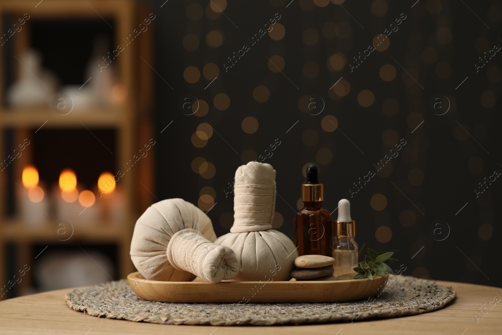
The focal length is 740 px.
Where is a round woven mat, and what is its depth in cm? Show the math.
Pixel: (260, 314)
Edge pixels: (74, 308), (453, 296)
Size in pixels = sqrt((453 - 74)^2 + (308 - 296)^2) = 379 px
Actual size: about 36.2 cm
Distance = focal length * actual size / size in pixels = 740 * 36.2 / 379 = 70.7 cm
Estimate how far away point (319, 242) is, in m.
0.78
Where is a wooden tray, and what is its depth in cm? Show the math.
Pixel: (255, 290)
Edge pixels: (135, 290), (384, 284)
Size in pixels = sqrt((384 - 135)^2 + (290 - 284)^2) = 249 px
Actual size: about 24.4 cm
Distance = focal length * actual size / size in pixels = 740 * 24.4 / 249 = 72.5 cm
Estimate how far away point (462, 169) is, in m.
1.27
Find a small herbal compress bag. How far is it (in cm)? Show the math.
Pixel: (257, 228)
Edge pixels: (249, 161), (264, 280)
Size in pixels = sqrt((264 - 249)^2 + (280 - 161)^2) = 120 px
Actual size: about 12.2 cm
Distance = focal length * actual size / size in pixels = 740 * 12.2 / 120 = 75.2 cm
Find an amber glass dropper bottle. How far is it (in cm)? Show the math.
Pixel: (312, 218)
Edge pixels: (311, 164), (315, 253)
Size in pixels = sqrt((315 - 311)^2 + (253 - 164)^2) = 89 px
Actual size: about 9.5 cm
Distance = focal length * actual size / size in pixels = 740 * 9.5 / 89 = 79.0 cm
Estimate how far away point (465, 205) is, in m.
1.27
